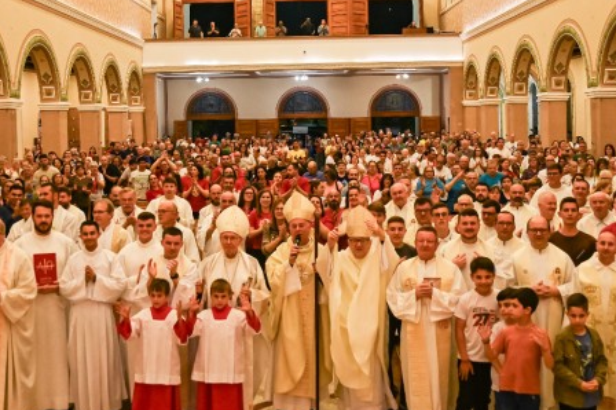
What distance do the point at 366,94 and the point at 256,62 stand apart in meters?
5.55

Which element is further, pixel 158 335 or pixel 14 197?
pixel 14 197

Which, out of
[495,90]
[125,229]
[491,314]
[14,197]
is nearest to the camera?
[491,314]

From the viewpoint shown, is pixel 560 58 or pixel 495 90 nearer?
pixel 560 58

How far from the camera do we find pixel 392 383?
7.12 m

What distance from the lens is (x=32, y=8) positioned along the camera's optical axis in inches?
615

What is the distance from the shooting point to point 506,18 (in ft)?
65.7

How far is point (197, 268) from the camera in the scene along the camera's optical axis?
6.51 metres

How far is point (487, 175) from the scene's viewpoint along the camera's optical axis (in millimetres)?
11707

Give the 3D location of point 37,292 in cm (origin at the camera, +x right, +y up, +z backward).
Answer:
(-226, -72, -641)

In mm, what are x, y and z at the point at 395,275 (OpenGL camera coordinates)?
(682, -547, -6031)

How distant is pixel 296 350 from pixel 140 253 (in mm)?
1558

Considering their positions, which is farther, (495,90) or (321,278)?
(495,90)

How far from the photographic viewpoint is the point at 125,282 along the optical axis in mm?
6384

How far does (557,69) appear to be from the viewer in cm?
1707

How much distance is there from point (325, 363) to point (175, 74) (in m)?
23.5

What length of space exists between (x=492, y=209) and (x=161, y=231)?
10.2 feet

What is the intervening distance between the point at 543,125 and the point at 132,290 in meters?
13.1

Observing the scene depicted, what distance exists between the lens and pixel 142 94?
2665 centimetres

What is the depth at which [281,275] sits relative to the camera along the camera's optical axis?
6.28m

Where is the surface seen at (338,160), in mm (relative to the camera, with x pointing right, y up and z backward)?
(728, 1066, -17900)

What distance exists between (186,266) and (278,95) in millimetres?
24555

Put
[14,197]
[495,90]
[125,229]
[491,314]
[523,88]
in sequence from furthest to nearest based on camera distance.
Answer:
[495,90] → [523,88] → [14,197] → [125,229] → [491,314]
